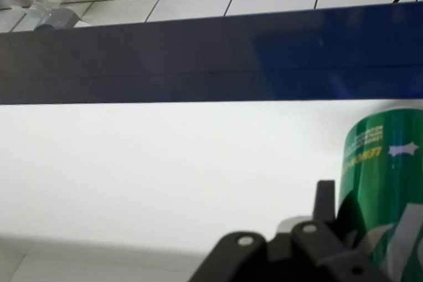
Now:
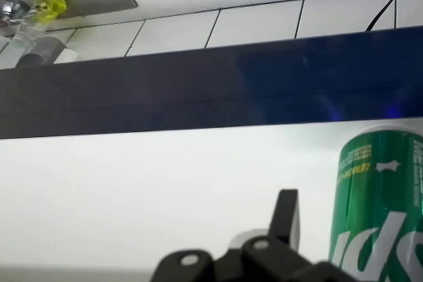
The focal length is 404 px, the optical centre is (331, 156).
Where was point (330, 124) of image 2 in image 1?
[342, 103]
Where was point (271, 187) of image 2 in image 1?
[279, 169]
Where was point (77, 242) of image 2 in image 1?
[82, 216]
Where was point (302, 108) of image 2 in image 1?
[313, 85]
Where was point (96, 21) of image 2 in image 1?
out of view
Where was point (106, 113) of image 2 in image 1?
[109, 83]
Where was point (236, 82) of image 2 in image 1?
[245, 56]
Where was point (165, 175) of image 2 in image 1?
[169, 151]
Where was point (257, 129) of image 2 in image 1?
[264, 105]
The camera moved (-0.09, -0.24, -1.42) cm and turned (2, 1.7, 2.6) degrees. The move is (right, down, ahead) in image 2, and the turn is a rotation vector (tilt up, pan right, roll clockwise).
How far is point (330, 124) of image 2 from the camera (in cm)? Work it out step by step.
Same point in image 1: (342, 103)
Lens distortion: small
Corrected for the turn = (342, 103) rotated by (-2, -1.7, -2.6) degrees = (328, 117)
Shift in y = 117 − 124 = -7 px, too small to triangulate
Estimated depth ≈ 21.8 cm
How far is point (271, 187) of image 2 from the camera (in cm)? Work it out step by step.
Same point in image 1: (279, 169)
Lens distortion: small
Corrected for the turn = (279, 169) rotated by (-2, -1.7, -2.6) degrees = (268, 186)
Shift in x = 268 − 271 = -3 px, too small to triangulate
Estimated depth ≈ 28.0 cm
